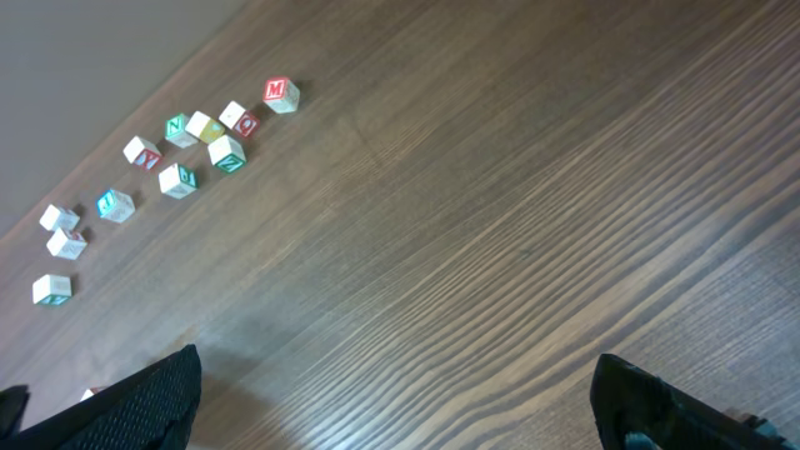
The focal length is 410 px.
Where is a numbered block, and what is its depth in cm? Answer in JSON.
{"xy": [281, 93], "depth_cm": 48.3}
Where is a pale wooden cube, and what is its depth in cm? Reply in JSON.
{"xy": [59, 218], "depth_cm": 56.3}
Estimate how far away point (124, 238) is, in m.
0.539
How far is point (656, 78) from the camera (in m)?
0.375
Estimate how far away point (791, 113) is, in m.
0.332
